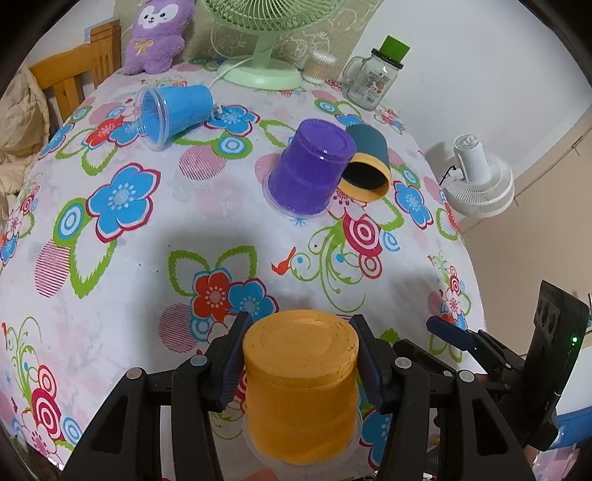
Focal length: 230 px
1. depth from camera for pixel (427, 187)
34.7 cm
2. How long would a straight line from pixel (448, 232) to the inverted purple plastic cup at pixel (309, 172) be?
27.5 cm
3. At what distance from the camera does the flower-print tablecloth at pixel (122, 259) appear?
15.1 cm
